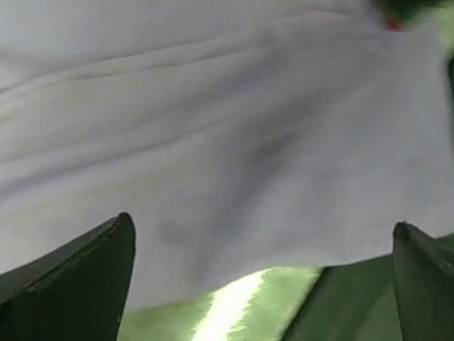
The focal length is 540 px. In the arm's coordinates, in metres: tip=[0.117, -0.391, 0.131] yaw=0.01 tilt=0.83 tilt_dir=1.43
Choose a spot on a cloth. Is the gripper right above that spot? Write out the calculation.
Cloth: at (101, 25)
Going straight down, the gripper lands at: (235, 189)
Error right in the picture ~ -0.061 m
Error up in the picture ~ 0.077 m
Picture right, in the arm's axes = (cos(yaw), sin(yaw)) = (cos(0.01), sin(0.01)) = (1.000, 0.010)
Picture up, in the arm's axes = (-sin(yaw), cos(yaw)) = (-0.010, 1.000)
Move = error right * picture right + error up * picture up = -0.061 * (1.000, 0.010) + 0.077 * (-0.010, 1.000) = (-0.062, 0.076) m
Target = tip + move = (0.117, -0.391) + (-0.062, 0.076) = (0.055, -0.315) m
Distance to move = sqrt((-0.062)**2 + 0.076**2) = 0.098 m
Lined up (within 0.02 m)? 0.098 >= 0.02, so no
